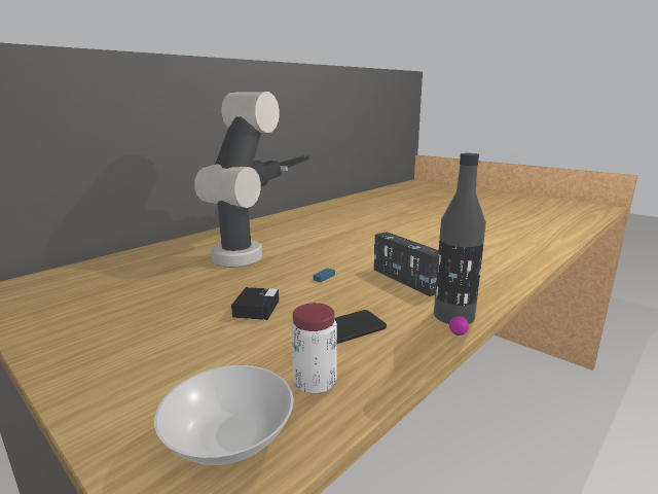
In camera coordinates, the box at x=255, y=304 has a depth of eighty-one centimetres.
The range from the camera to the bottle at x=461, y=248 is seventy-three centimetres.
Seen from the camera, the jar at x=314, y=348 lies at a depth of fifty-seven centimetres.
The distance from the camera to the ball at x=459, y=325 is seventy-three centimetres.
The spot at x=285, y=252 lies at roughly one hundred fifteen centimetres from the camera.
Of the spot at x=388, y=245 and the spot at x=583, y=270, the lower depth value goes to the spot at x=388, y=245.
